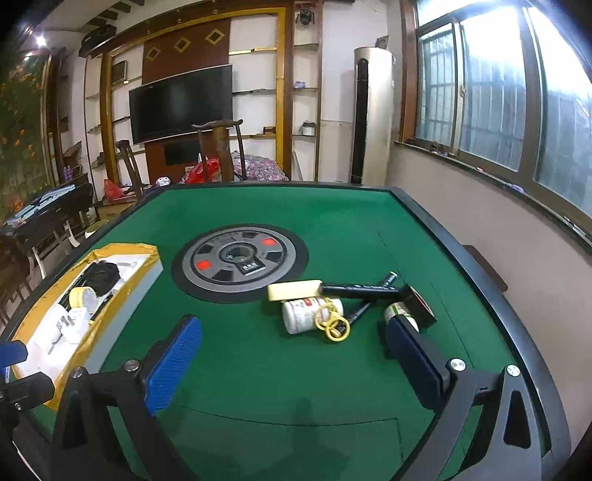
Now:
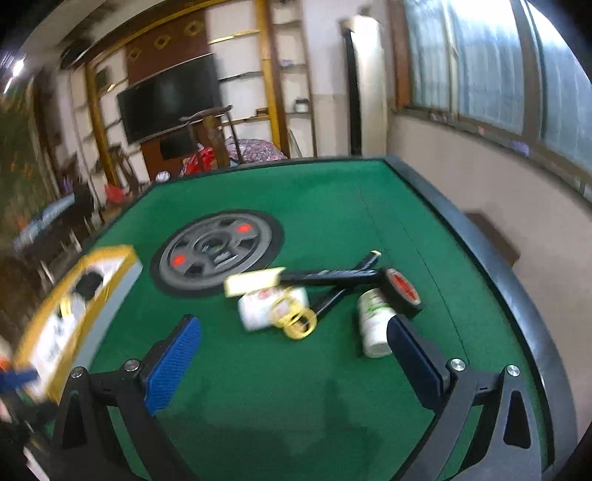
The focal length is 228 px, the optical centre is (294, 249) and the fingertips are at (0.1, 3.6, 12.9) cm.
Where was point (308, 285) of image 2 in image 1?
[342, 297]
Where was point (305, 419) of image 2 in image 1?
[347, 413]
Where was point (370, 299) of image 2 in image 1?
[396, 311]
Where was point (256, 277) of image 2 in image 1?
[298, 286]
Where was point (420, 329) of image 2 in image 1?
[431, 337]
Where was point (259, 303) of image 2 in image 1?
[303, 309]
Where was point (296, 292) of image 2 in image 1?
[334, 302]
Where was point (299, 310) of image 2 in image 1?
[336, 317]
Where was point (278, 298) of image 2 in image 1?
[320, 306]
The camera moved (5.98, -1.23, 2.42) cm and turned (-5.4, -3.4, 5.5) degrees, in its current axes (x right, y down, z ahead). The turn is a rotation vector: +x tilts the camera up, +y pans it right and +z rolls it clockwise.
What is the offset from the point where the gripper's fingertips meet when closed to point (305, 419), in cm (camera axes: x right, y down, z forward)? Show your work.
Match in image 1: (347, 413)
Lens distortion: too large to triangulate
Depth ≈ 14.4 cm
Right of the camera ≈ 0.8 cm
Down from the camera ≈ 13.5 cm
From the fingertips = (right, down, depth) − fingertips = (0.8, 13.5, 14.4) − (0.1, 3.6, 12.9) = (0.7, 9.9, 1.5) cm
Would the fingertips close on that exact spot? no
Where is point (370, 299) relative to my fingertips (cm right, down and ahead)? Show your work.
Match in image 1: (396, 311)
Lens distortion: too large to triangulate
Depth ≈ 19.8 cm
Right of the camera ≈ 7.0 cm
Down from the camera ≈ 4.7 cm
From the fingertips = (right, down, depth) − fingertips = (7.0, 4.7, 19.8) − (0.1, 3.6, 12.9) = (6.9, 1.1, 6.9) cm
Would the fingertips close on that exact spot? no
